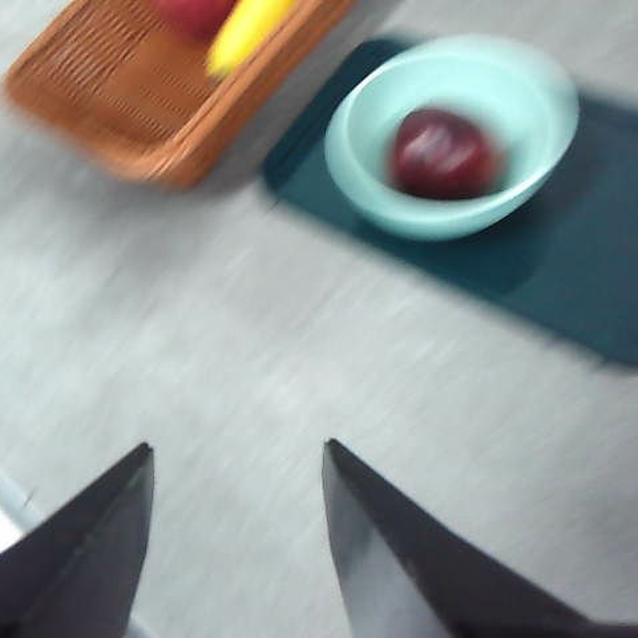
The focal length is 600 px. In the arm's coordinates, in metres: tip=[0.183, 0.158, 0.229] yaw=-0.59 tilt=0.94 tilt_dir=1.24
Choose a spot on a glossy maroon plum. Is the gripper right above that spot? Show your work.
Glossy maroon plum: pixel (441, 158)
Going straight down, the gripper lands at: (375, 581)
Offset right in the picture ~ 0.064 m
Offset up in the picture ~ 0.201 m
Picture right, in the arm's axes = (cos(yaw), sin(yaw)) = (cos(-0.59), sin(-0.59)) = (0.831, -0.556)
Picture up, in the arm's axes = (-sin(yaw), cos(yaw)) = (0.556, 0.831)
Move = offset right * picture right + offset up * picture up = 0.064 * (0.831, -0.556) + 0.201 * (0.556, 0.831) = (0.165, 0.131) m
New position = tip + move = (0.183, 0.158) + (0.165, 0.131) = (0.348, 0.289) m
Length of the move = sqrt(0.165**2 + 0.131**2) = 0.211 m
Lined up (within 0.02 m)? 0.211 >= 0.02, so no
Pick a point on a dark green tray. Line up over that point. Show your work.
Dark green tray: pixel (565, 262)
Going straight down, the gripper lands at: (375, 581)
Offset right in the picture ~ 0.121 m
Offset up in the picture ~ 0.159 m
Picture right, in the arm's axes = (cos(yaw), sin(yaw)) = (cos(-0.59), sin(-0.59)) = (0.831, -0.556)
Picture up, in the arm's axes = (-sin(yaw), cos(yaw)) = (0.556, 0.831)
Move = offset right * picture right + offset up * picture up = 0.121 * (0.831, -0.556) + 0.159 * (0.556, 0.831) = (0.189, 0.065) m
New position = tip + move = (0.183, 0.158) + (0.189, 0.065) = (0.372, 0.223) m
Length of the move = sqrt(0.189**2 + 0.065**2) = 0.200 m
Lined up already (within 0.02 m)? 0.200 >= 0.02, so no
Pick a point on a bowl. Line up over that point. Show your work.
Bowl: pixel (497, 83)
Going straight down, the gripper lands at: (375, 581)
Offset right in the picture ~ 0.104 m
Offset up in the picture ~ 0.260 m
Picture right, in the arm's axes = (cos(yaw), sin(yaw)) = (cos(-0.59), sin(-0.59)) = (0.831, -0.556)
Picture up, in the arm's axes = (-sin(yaw), cos(yaw)) = (0.556, 0.831)
Move = offset right * picture right + offset up * picture up = 0.104 * (0.831, -0.556) + 0.260 * (0.556, 0.831) = (0.231, 0.158) m
New position = tip + move = (0.183, 0.158) + (0.231, 0.158) = (0.414, 0.316) m
Length of the move = sqrt(0.231**2 + 0.158**2) = 0.280 m
Lined up already (within 0.02 m)? 0.280 >= 0.02, so no
